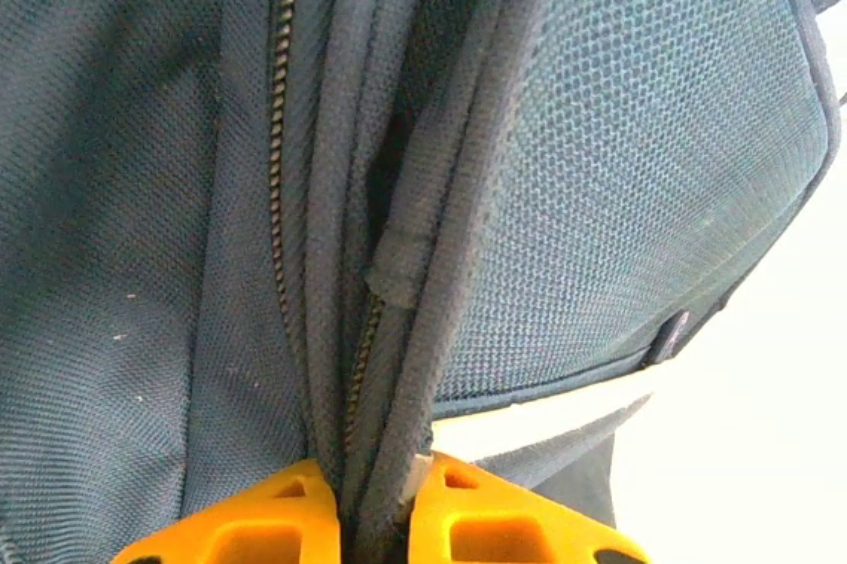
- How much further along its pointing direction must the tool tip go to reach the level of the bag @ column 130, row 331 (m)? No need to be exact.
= 0.04
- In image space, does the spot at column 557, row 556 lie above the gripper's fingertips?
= no
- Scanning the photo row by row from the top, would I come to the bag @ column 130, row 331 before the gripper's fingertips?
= yes
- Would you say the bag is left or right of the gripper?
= left
